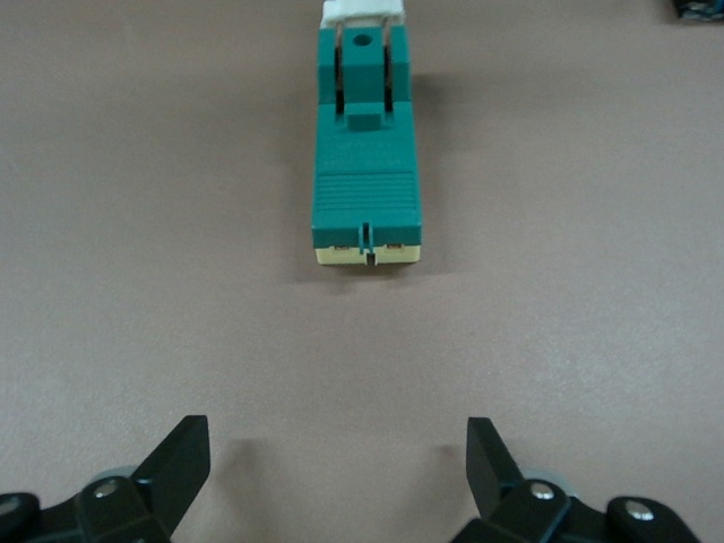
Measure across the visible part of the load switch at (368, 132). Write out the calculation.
Real size ≈ 4.2 cm
Opposite edges: (316, 132), (414, 132)
Size in the image = 414 - 316 = 98 px
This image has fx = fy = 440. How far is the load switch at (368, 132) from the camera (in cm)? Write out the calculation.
Depth = focal length × real size / size in the image = 440 × 4.2 / 98 = 18.9 cm
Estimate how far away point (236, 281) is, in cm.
19.0
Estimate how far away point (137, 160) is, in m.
0.23
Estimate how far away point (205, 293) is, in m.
0.19
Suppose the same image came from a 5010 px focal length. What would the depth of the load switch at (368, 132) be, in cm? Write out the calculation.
Depth = focal length × real size / size in the image = 5010 × 4.2 / 98 = 214.7 cm
